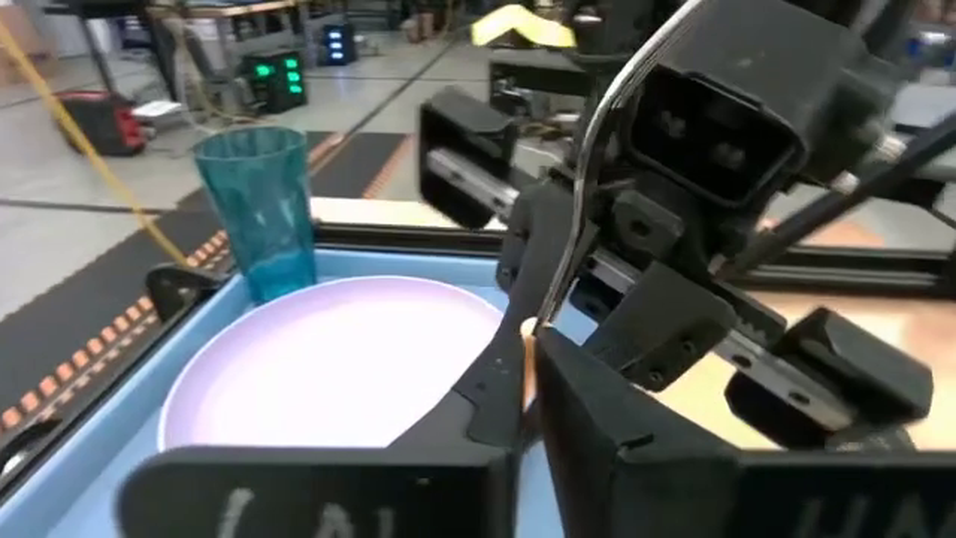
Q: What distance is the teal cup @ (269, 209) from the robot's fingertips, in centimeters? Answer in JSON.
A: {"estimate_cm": 35.2}
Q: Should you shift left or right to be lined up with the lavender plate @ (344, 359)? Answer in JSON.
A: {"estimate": "left"}
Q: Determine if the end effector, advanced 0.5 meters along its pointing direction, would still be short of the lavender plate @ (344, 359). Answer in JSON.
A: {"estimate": false}
